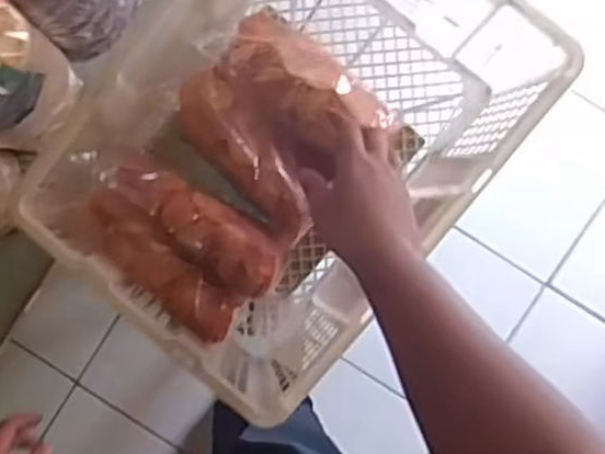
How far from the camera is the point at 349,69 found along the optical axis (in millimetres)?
891

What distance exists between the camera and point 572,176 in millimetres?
1361

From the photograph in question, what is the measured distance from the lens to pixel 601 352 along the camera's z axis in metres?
1.386

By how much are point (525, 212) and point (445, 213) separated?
667 millimetres

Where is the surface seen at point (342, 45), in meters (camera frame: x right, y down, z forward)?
(0.039, -0.208, 0.891)

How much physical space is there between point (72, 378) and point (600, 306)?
920 mm

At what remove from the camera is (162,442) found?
1.310m

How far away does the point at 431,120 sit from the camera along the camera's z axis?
90.4 centimetres

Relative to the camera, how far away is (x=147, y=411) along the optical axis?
130.8 centimetres

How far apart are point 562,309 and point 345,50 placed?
0.706 metres

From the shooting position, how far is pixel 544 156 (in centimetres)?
136.4

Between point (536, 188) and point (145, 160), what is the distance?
2.524ft

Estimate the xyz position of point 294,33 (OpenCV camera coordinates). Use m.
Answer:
(-0.015, -0.213, 0.848)

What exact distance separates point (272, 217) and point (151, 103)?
18.3cm

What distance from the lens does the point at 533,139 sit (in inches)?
53.91

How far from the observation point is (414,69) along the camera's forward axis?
2.958 feet

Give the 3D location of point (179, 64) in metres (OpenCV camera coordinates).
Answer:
(-0.134, -0.171, 0.788)
